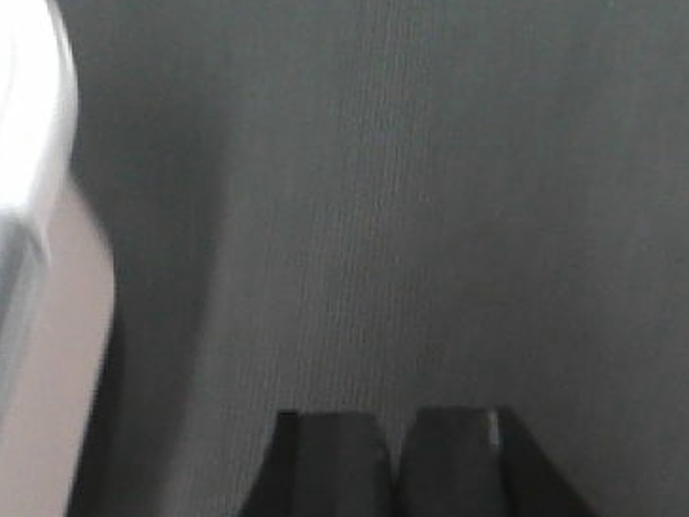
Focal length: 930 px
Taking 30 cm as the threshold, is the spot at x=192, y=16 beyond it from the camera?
yep
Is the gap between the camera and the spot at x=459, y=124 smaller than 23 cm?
nope
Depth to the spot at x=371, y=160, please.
40.5 cm
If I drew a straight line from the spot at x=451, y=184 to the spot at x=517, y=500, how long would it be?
31.0 cm
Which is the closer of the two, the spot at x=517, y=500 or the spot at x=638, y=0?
the spot at x=517, y=500
